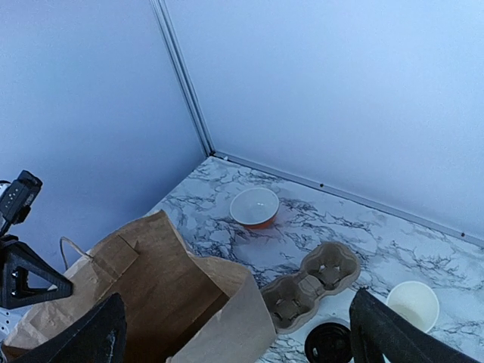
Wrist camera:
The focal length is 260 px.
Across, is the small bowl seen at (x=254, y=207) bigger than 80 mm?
Yep
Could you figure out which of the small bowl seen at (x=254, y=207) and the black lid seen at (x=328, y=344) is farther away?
The small bowl
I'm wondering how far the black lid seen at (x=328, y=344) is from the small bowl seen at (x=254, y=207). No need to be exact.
0.37 m
